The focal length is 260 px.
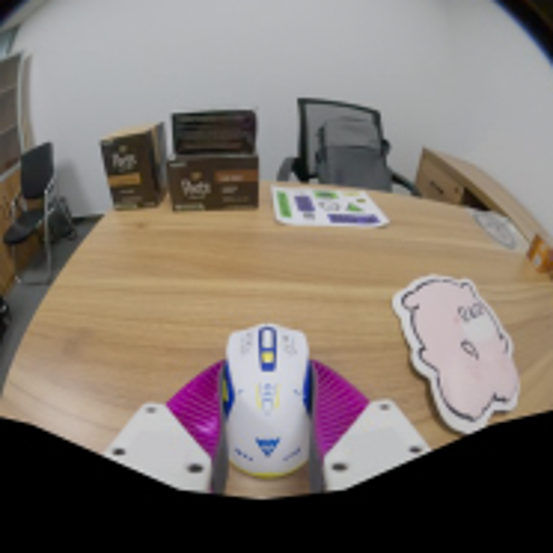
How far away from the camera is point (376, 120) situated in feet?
3.417

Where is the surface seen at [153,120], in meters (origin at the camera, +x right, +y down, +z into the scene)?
(-0.764, -0.974, 1.277)

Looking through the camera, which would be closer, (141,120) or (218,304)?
(218,304)

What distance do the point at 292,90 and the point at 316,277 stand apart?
141.3 centimetres

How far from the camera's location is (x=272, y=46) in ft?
3.368

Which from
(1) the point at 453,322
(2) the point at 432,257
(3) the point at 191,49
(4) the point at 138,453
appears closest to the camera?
(4) the point at 138,453

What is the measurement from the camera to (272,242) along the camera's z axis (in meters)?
0.366

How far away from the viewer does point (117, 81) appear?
40.94 inches

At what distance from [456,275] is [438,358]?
18.5 cm

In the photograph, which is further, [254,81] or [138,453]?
[254,81]

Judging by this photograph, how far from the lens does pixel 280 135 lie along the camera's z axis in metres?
1.424

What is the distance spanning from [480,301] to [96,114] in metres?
2.065

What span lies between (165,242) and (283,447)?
32.0cm

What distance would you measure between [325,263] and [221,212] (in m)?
0.197

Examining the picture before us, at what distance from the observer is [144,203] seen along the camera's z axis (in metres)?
0.413

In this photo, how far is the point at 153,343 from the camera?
0.231 meters

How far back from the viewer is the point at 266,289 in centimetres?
29.8

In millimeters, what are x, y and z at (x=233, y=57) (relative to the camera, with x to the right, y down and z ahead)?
(-226, -1241, 1069)

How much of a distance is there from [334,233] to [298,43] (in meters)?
1.396

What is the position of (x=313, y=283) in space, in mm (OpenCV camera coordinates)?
(45, 9, 309)

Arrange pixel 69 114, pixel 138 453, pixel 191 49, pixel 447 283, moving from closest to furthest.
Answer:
1. pixel 138 453
2. pixel 447 283
3. pixel 191 49
4. pixel 69 114

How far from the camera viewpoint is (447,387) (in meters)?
0.195

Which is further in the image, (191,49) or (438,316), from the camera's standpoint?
(191,49)
